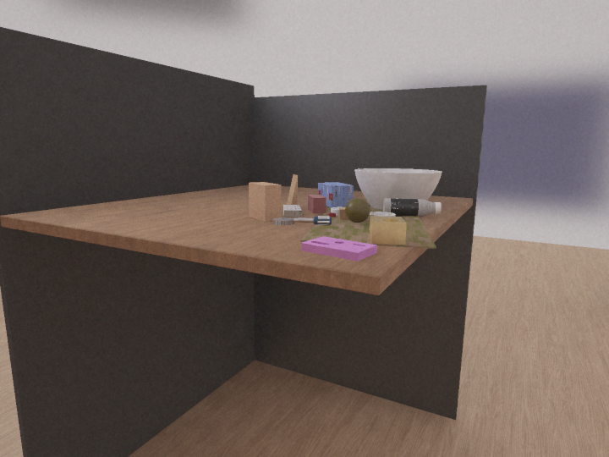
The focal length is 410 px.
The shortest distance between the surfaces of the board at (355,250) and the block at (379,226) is 2 in.
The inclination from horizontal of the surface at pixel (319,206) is 90°.
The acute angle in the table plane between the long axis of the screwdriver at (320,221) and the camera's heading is 86°.
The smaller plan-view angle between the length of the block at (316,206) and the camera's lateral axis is 80°.
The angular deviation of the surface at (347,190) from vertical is 0°.
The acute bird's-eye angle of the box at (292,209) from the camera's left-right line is 86°.
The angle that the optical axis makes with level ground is 11°.
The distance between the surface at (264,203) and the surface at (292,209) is 4 in.
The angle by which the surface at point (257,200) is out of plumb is 0°.
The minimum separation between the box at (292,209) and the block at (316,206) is 1 in.
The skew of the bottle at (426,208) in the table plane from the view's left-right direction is 6°.
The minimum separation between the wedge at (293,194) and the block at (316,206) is 2 in.
